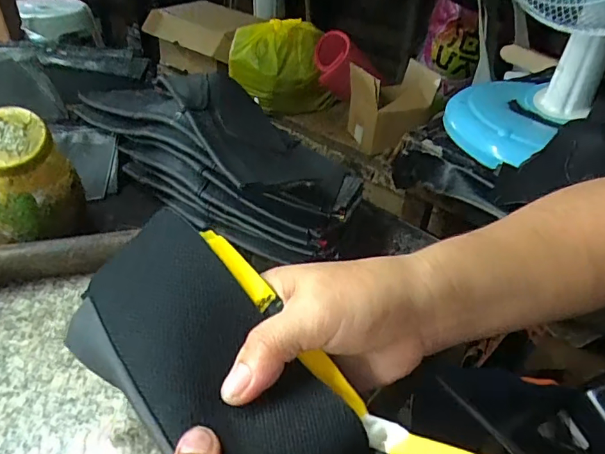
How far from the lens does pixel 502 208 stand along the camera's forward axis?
0.63 metres

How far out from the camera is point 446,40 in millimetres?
1845

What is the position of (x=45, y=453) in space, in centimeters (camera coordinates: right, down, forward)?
(-13.3, 11.7, 24.4)

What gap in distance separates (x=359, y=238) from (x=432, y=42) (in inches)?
66.25

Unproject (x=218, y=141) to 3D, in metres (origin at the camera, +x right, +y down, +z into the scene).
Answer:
(-0.066, -0.067, 0.370)

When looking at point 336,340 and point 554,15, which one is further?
point 554,15

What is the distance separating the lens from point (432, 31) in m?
1.78

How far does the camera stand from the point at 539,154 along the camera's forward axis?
64.2cm

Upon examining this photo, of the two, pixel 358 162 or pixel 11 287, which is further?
pixel 358 162

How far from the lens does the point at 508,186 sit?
2.096 ft

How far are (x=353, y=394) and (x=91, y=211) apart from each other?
1.018 ft

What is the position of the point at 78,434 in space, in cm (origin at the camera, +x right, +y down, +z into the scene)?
(-12.0, 11.2, 25.2)

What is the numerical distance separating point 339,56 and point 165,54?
601mm

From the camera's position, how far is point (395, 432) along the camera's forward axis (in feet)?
0.69

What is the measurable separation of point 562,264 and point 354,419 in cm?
15.3

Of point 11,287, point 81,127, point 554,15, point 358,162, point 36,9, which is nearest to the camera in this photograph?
point 11,287

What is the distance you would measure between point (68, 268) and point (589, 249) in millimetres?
340

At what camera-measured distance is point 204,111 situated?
0.39 metres

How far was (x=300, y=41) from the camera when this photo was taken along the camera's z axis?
113.4 cm

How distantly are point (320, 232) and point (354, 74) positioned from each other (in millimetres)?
737

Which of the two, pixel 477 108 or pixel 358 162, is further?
pixel 358 162

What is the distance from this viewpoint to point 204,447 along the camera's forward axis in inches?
7.12

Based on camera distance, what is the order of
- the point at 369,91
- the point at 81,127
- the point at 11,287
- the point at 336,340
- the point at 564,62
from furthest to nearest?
the point at 369,91 → the point at 564,62 → the point at 81,127 → the point at 11,287 → the point at 336,340
